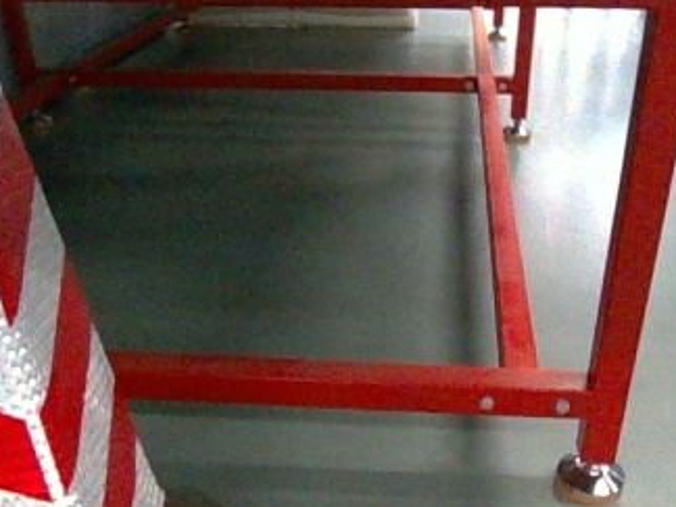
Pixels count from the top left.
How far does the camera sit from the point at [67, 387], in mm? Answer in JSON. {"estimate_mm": 621}
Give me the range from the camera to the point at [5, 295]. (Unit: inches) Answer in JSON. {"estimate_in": 21.7}
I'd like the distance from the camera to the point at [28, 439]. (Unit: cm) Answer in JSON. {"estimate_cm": 57.1}
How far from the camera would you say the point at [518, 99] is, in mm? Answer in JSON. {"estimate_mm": 2146}
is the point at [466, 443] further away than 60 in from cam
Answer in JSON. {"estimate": false}
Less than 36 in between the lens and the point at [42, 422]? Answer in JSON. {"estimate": true}
